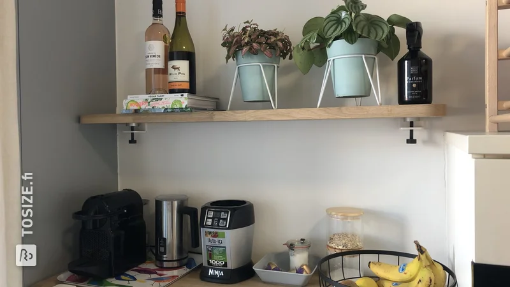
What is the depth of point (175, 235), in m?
1.441
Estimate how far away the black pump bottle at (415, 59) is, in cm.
115.5
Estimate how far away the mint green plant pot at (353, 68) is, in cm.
118.1
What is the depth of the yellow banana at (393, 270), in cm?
103.9
